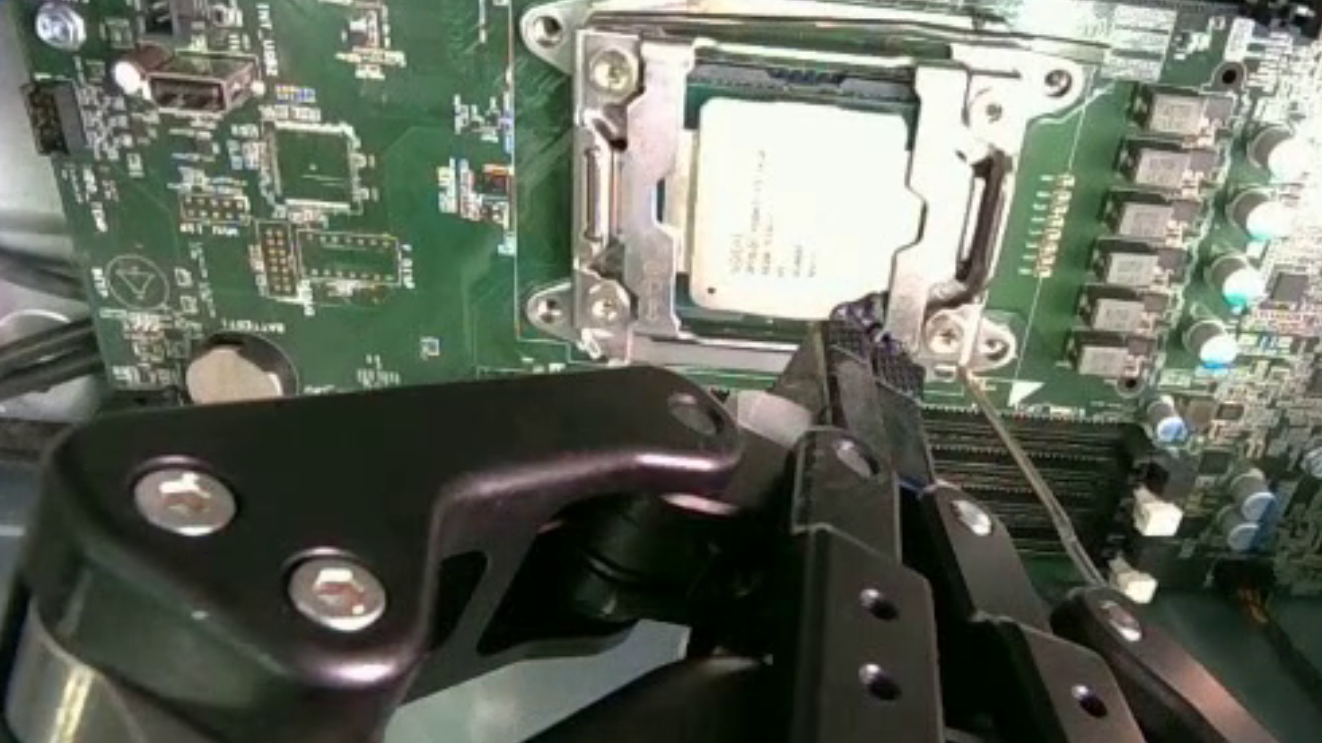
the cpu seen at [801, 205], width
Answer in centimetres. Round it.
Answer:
4 cm.
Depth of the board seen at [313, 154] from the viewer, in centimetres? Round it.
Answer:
20 cm.
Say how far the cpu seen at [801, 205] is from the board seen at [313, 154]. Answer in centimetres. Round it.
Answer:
9 cm.
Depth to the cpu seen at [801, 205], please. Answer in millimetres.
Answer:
202 mm.
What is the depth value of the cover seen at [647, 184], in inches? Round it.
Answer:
8 in.
